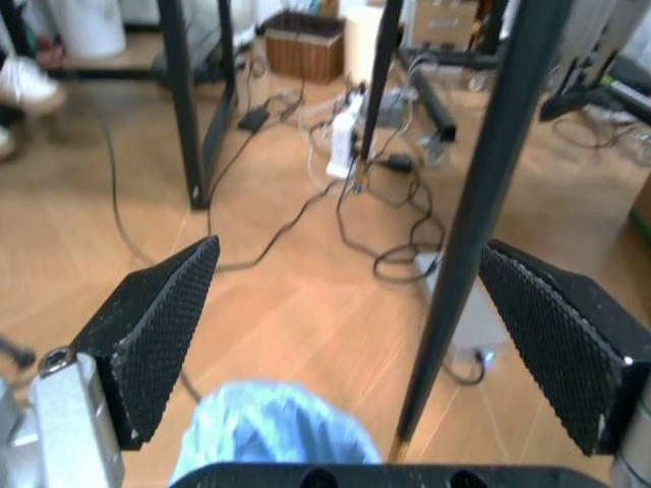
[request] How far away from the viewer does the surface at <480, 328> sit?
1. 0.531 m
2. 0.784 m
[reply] 2. 0.784 m
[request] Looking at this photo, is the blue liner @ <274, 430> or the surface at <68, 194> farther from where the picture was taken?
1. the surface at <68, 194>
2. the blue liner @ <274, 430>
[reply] 1. the surface at <68, 194>
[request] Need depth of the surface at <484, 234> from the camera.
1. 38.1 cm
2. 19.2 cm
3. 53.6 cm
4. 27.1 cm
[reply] 1. 38.1 cm
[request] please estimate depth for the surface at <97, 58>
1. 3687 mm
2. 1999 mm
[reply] 2. 1999 mm
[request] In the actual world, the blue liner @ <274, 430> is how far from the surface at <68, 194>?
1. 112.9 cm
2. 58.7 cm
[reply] 1. 112.9 cm
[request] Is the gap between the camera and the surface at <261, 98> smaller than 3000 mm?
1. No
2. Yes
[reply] 2. Yes
